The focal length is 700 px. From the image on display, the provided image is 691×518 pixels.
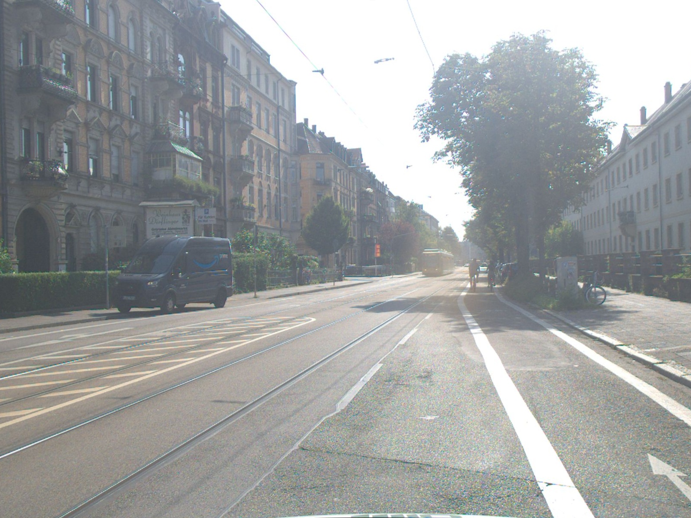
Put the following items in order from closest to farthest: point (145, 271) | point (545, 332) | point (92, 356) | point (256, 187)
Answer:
point (92, 356)
point (545, 332)
point (145, 271)
point (256, 187)

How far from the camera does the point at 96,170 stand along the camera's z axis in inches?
1472

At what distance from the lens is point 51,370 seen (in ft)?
35.7

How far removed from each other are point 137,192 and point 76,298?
16935 millimetres

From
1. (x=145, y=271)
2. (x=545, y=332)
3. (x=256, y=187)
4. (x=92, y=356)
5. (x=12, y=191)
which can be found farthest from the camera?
(x=256, y=187)

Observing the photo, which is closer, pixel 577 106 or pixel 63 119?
pixel 577 106

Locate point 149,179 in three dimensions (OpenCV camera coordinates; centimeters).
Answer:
(-1156, -445, 4157)

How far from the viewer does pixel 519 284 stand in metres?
31.0

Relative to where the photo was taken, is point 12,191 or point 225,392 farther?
point 12,191

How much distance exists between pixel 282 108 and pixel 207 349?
192 ft

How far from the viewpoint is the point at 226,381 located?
9290 mm

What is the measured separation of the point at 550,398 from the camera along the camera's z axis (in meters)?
7.49

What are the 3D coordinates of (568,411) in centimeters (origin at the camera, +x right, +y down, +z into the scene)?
(227, 147, 702)

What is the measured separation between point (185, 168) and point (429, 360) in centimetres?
3477

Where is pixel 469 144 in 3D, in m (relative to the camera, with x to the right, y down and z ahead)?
(6.74, -5.96, 37.73)

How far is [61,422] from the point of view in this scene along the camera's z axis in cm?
713

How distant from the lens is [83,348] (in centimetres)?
1380

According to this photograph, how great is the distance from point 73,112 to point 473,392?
103 feet

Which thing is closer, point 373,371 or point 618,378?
point 618,378

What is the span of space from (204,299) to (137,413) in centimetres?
1962

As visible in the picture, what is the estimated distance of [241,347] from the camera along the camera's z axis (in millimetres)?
13238

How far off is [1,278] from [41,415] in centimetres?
1652

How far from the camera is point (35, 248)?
33420mm
